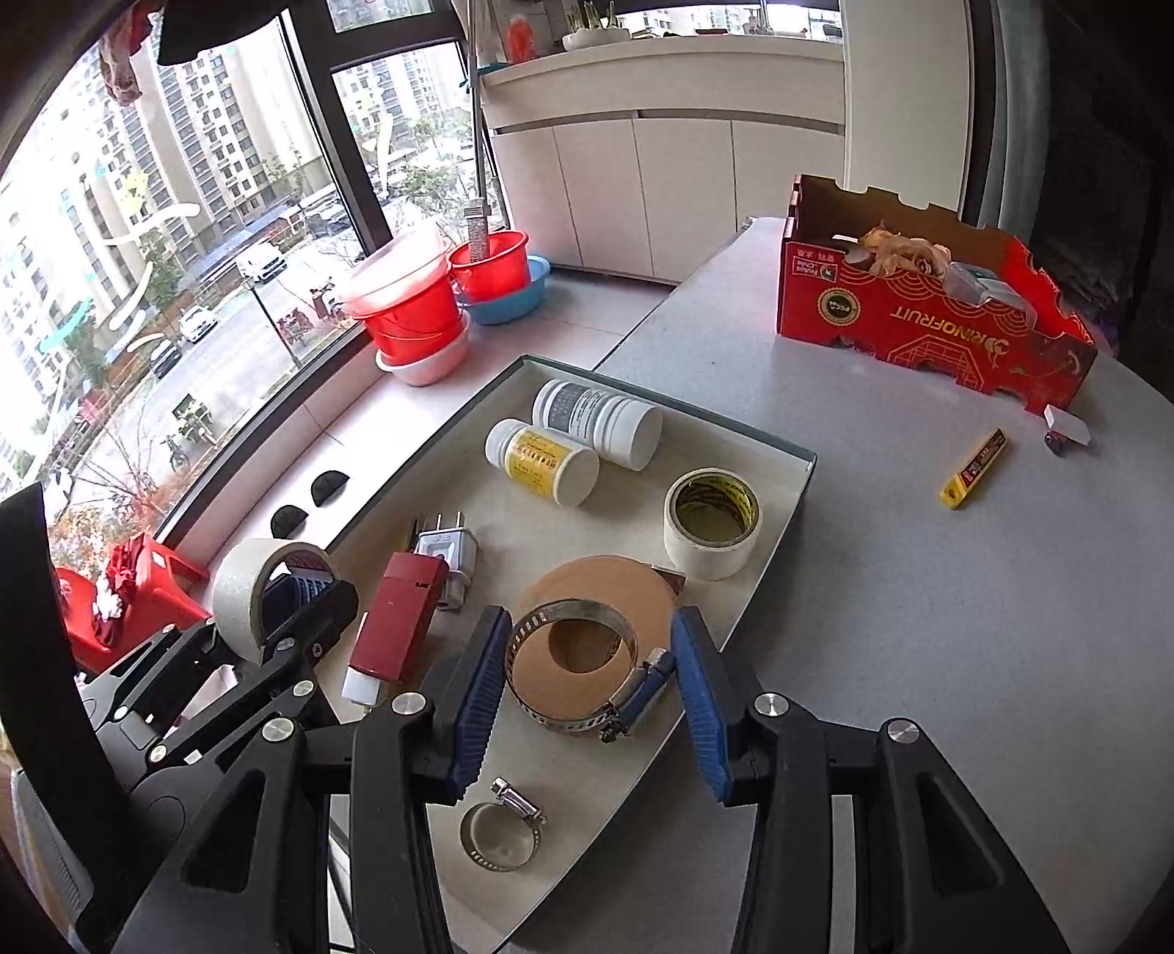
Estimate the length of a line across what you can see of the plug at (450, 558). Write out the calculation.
Real size ≈ 3.9 cm
Endpoints: (438, 528), (466, 595)
Size in pixels = √((466 - 438)² + (595 - 528)²) = 73 px
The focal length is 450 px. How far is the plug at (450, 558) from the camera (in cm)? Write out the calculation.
Distance from the camera = focal length · real size / size in pixels = 450 · 3.9 / 73 = 24.0 cm
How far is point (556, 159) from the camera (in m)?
1.130
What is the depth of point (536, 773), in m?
0.176
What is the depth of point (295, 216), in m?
0.970
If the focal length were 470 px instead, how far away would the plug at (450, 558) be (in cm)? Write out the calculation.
Distance from the camera = focal length · real size / size in pixels = 470 · 3.9 / 73 = 25.1 cm
